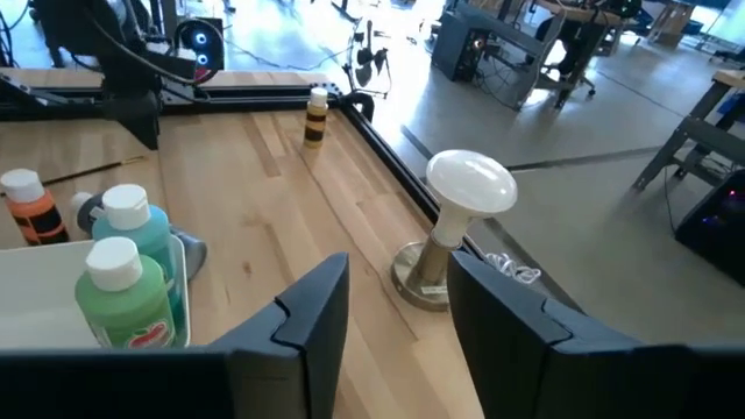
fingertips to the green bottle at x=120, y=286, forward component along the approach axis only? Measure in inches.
Something like 4.1 inches.
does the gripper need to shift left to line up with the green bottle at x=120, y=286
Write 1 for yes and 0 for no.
1
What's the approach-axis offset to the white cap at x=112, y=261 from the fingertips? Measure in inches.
I'd say 4.0 inches.
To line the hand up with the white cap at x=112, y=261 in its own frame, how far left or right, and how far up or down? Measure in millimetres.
Move 165 millimetres to the left and 54 millimetres down.
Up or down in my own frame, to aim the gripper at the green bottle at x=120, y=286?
Move down.
